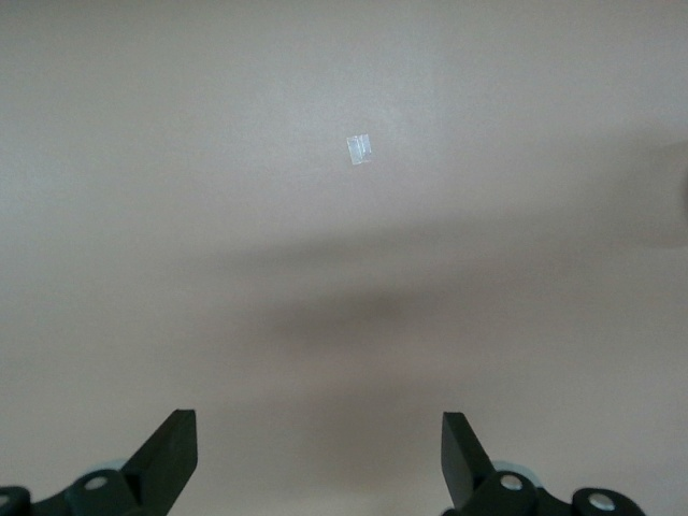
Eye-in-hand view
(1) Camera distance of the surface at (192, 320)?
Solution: Roughly 20.8 inches.
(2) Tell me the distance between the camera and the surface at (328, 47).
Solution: Roughly 17.9 inches.
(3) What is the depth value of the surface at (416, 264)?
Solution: Roughly 20.0 inches.
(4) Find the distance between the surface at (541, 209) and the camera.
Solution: Roughly 19.4 inches.
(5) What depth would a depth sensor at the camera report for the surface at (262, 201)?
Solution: Roughly 19.4 inches.
